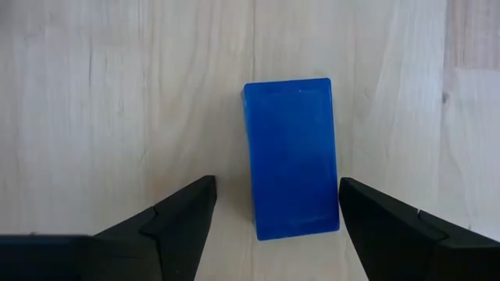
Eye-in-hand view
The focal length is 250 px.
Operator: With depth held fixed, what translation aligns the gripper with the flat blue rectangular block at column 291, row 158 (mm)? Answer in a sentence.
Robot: Centering the claw on the flat blue rectangular block at column 291, row 158 means moving it 5mm to the right and 17mm up.
